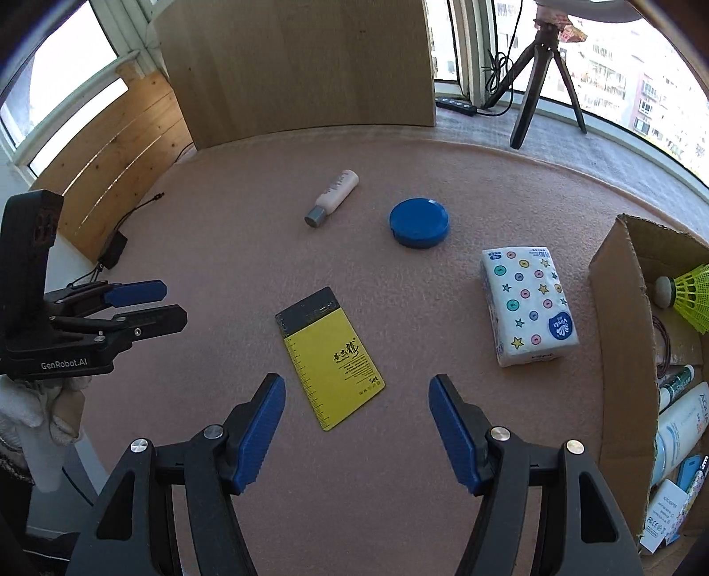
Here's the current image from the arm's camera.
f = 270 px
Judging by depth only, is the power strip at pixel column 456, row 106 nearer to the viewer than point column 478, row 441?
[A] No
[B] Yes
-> A
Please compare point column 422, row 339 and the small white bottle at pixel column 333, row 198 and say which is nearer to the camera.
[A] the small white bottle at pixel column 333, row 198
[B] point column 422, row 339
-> B
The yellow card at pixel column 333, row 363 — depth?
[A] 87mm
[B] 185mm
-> B
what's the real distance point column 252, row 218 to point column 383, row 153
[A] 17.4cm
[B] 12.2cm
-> A
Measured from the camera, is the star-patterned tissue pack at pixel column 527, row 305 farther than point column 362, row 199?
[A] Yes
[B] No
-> B
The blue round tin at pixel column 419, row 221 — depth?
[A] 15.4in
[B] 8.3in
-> B
